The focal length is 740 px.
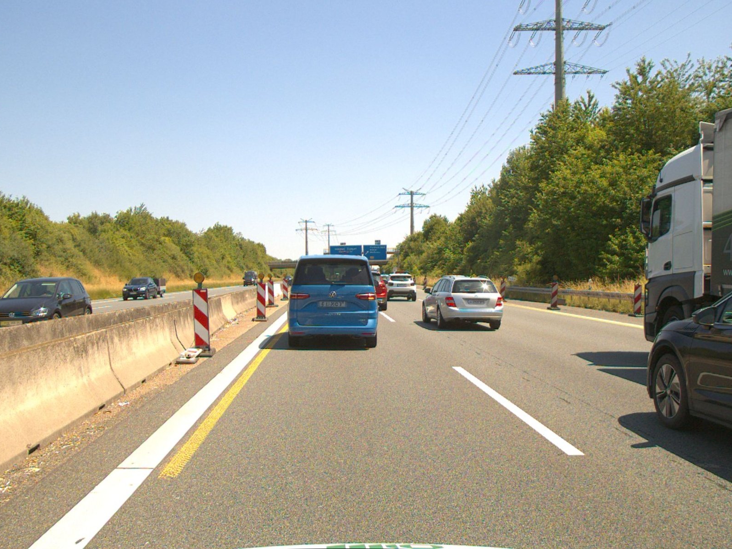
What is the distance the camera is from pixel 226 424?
749cm

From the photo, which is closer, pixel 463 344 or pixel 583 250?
pixel 463 344

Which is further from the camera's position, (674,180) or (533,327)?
(533,327)

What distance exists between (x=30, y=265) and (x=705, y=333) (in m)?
61.5

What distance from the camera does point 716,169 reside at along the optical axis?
1232 cm

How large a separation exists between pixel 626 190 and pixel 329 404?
37177mm

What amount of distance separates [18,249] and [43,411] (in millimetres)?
58465

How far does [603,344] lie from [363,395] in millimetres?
8787

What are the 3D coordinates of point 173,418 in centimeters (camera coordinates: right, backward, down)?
(-203, -775, 145)

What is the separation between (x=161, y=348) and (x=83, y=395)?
4.50 m

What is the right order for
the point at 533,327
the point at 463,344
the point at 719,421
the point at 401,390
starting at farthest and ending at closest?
the point at 533,327, the point at 463,344, the point at 401,390, the point at 719,421

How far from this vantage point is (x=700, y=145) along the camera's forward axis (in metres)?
13.1

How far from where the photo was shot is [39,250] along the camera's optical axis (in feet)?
225

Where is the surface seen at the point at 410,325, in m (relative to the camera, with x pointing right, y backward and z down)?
(1.31, -22.09, 1.45)

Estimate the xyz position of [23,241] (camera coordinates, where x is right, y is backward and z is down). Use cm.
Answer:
(-2887, -6142, -264)

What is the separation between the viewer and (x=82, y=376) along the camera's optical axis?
7.95 meters

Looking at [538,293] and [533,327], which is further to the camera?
[538,293]

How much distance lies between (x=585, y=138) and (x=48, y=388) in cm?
5877

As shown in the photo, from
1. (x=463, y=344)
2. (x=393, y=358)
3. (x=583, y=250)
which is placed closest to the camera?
(x=393, y=358)

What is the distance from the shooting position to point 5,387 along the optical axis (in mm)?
6014

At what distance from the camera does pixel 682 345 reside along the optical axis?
7.38 m

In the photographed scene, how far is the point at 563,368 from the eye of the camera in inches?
475

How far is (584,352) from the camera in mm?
14723
